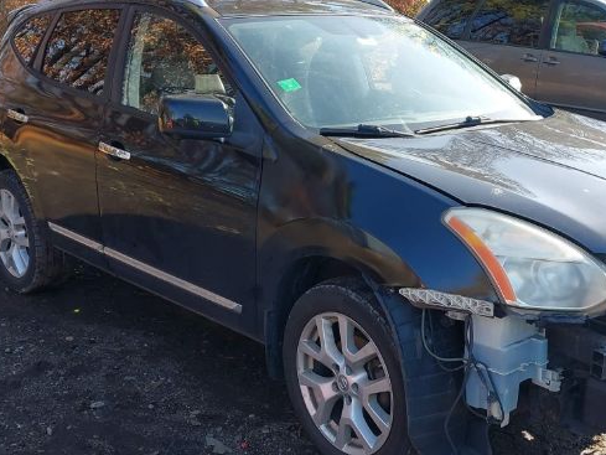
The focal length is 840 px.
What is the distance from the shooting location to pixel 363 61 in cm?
420

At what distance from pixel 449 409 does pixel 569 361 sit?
46cm

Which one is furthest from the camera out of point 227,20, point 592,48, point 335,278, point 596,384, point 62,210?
point 592,48

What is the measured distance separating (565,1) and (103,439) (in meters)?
7.49

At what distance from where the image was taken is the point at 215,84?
13.0 ft

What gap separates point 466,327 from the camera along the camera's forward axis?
2.93 m

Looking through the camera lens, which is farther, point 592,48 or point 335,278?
point 592,48

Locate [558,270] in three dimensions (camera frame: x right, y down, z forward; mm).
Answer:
(872, 148, 2815)

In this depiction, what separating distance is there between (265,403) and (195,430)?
0.39m

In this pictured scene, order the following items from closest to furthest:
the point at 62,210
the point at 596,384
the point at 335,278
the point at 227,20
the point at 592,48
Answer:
1. the point at 596,384
2. the point at 335,278
3. the point at 227,20
4. the point at 62,210
5. the point at 592,48

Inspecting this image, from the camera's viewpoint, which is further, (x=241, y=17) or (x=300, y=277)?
(x=241, y=17)

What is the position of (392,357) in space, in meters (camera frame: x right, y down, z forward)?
(0.33, 0.48, 3.04)

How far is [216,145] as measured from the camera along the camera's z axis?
3819mm

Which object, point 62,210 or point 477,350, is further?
point 62,210

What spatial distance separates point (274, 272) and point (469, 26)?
285 inches

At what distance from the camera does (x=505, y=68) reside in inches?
375

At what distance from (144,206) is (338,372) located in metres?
1.49

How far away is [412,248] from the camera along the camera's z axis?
2.97 meters

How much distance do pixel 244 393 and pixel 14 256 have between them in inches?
87.1

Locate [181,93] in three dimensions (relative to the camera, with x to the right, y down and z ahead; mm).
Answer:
(-556, -616, 3960)

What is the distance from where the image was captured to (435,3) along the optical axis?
1050cm

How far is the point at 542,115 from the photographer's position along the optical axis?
440 centimetres

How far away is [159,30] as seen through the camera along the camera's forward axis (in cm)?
438
